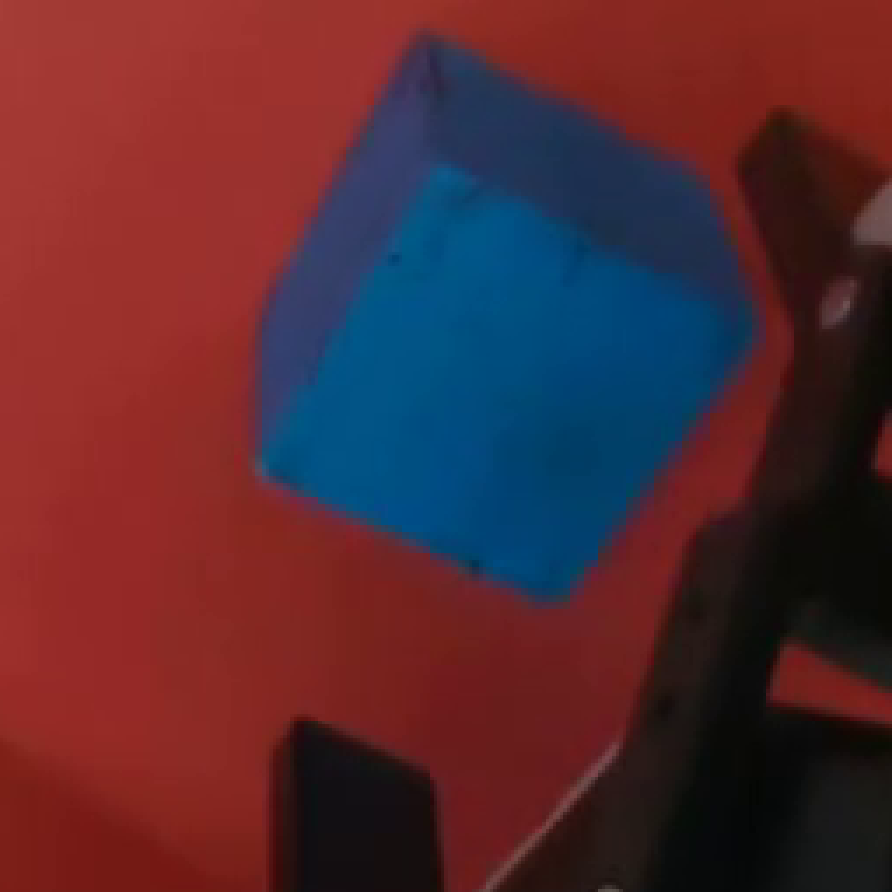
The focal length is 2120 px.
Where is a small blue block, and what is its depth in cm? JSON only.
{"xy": [508, 320], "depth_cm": 27.3}
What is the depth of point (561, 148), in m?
0.287
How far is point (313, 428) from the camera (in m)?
0.284
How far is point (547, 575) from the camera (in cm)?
29.7
